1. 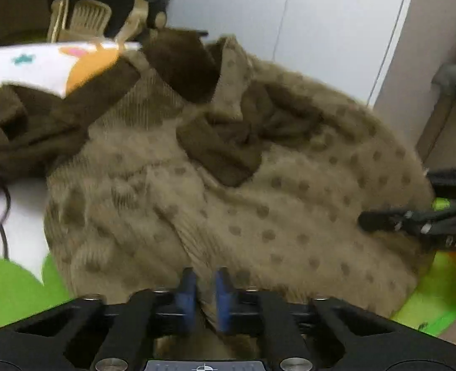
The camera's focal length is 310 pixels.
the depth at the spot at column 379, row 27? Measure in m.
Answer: 0.64 meters.
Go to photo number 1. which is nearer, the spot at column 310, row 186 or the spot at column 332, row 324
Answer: The spot at column 332, row 324.
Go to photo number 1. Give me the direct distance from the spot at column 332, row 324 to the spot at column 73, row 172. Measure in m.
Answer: 0.21 meters.
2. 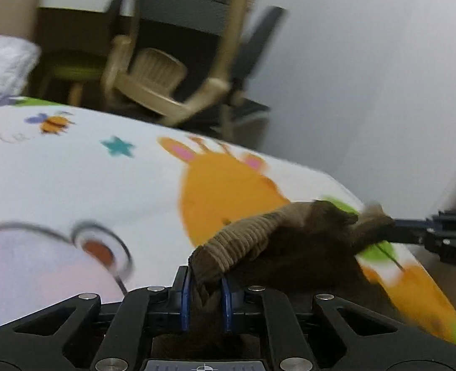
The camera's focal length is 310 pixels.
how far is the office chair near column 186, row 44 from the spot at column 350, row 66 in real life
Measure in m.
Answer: 0.51 meters.
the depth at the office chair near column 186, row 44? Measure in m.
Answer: 0.86 meters.
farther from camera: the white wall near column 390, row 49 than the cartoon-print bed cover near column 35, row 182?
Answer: Yes.
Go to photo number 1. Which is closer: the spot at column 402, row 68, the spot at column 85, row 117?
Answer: The spot at column 85, row 117.
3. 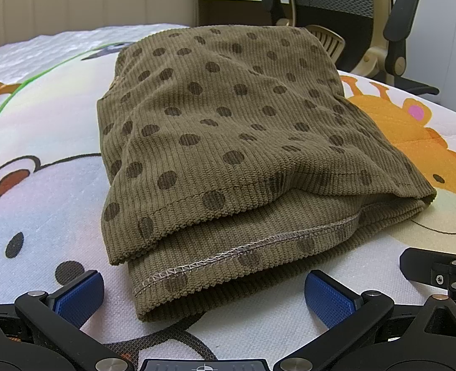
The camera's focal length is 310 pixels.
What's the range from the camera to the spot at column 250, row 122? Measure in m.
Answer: 0.18 meters.
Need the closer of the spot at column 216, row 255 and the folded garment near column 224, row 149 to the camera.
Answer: The spot at column 216, row 255.
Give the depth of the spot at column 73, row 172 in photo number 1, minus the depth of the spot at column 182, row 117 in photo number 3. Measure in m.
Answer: 0.05 meters.
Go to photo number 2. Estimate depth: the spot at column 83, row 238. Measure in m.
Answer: 0.27 meters.
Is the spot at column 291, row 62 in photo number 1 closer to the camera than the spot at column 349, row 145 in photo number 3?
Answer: No.
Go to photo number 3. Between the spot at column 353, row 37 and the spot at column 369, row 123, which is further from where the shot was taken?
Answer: The spot at column 353, row 37.
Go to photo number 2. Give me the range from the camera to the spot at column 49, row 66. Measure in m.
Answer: 1.17 meters.
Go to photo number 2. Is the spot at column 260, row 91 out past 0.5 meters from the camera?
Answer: Yes.
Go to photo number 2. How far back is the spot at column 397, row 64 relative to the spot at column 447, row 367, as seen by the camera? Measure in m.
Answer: 0.71 meters.
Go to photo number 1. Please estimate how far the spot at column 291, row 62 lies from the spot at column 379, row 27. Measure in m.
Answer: 0.32 meters.
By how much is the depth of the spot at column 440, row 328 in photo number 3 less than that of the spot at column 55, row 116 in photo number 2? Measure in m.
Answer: 0.32 meters.
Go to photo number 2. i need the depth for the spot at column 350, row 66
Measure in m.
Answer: 0.90 meters.
